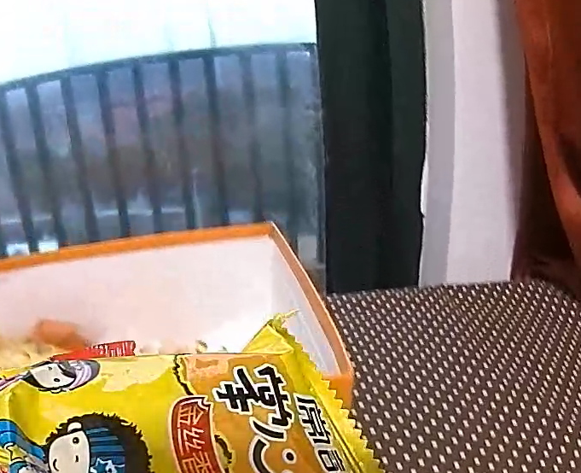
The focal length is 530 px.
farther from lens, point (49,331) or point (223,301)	Point (223,301).
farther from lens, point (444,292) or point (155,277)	Point (444,292).
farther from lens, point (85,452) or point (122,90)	Point (122,90).
